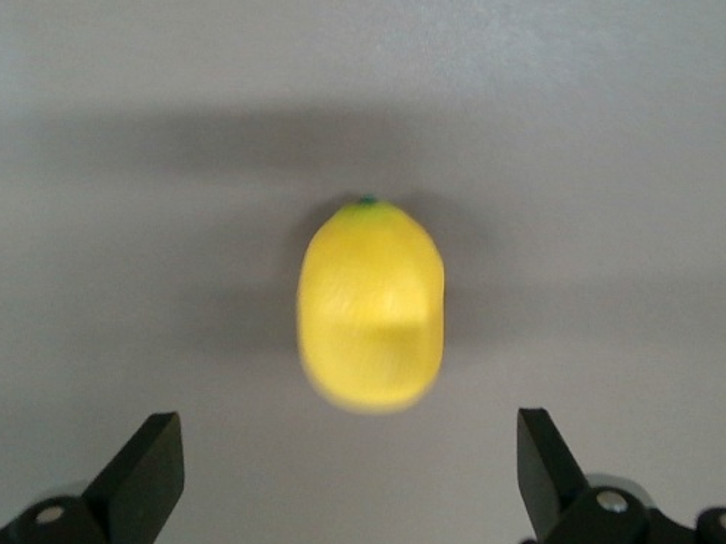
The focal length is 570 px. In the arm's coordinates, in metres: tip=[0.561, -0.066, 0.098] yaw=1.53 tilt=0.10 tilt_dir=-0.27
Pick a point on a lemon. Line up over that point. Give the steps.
Lemon: at (372, 280)
Spot straight below the gripper: (360, 342)
Error right in the image: about 0.005 m
Error up in the image: about 0.024 m
Image right, in the arm's axes = (cos(yaw), sin(yaw)) = (cos(1.53), sin(1.53)) = (0.041, 0.999)
Image up, in the arm's axes = (-sin(yaw), cos(yaw)) = (-0.999, 0.041)
Move = error right * image right + error up * image up = 0.005 * (0.041, 0.999) + 0.024 * (-0.999, 0.041) = (-0.024, 0.006) m
Goal = tip + move = (0.561, -0.066) + (-0.024, 0.006) = (0.537, -0.060) m
Distance to move = sqrt((-0.024)^2 + 0.006^2) = 0.025 m
Already lined up (within 0.02 m)? 0.025 >= 0.02, so no
